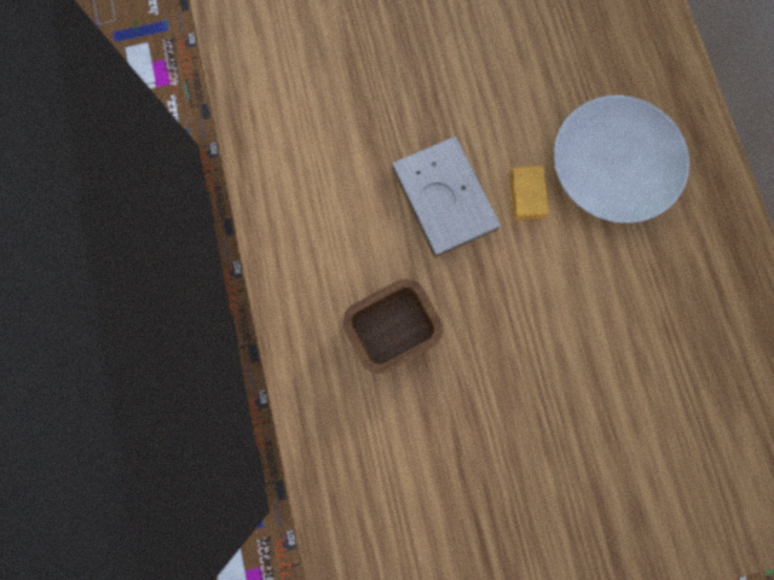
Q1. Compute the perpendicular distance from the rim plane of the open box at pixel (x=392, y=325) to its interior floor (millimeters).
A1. About 46 mm.

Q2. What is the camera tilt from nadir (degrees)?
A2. About 9°.

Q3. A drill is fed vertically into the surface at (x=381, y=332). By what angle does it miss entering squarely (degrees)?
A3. About 0°.

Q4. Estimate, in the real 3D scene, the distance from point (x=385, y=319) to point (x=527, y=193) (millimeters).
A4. About 214 mm.

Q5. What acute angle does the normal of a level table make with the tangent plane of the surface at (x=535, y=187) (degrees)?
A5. About 90°.

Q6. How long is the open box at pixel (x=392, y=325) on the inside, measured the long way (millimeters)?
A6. About 72 mm.

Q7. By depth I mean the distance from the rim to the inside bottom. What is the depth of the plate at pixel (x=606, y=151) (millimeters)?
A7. About 16 mm.

